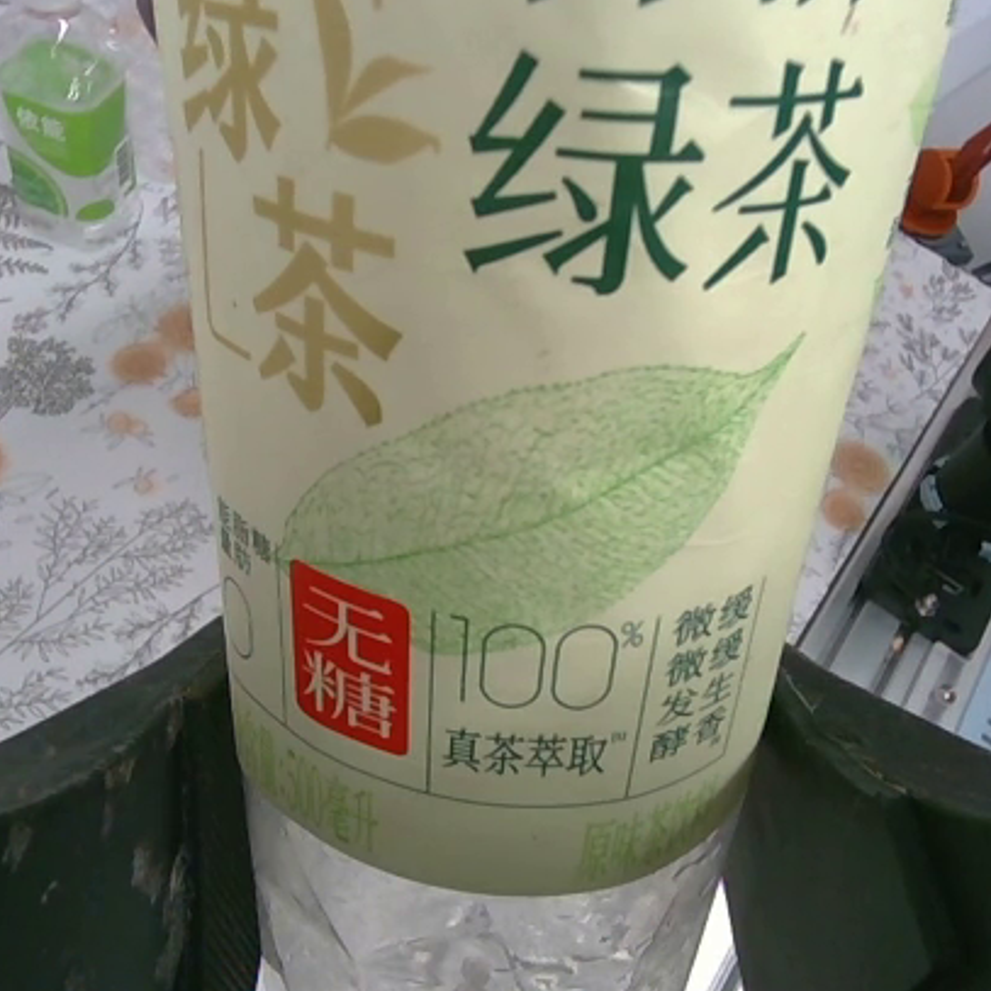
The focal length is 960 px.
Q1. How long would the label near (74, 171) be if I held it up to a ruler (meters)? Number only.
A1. 0.099

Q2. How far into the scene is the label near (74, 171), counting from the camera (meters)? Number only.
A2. 0.517

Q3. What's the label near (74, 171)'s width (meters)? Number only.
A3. 0.060

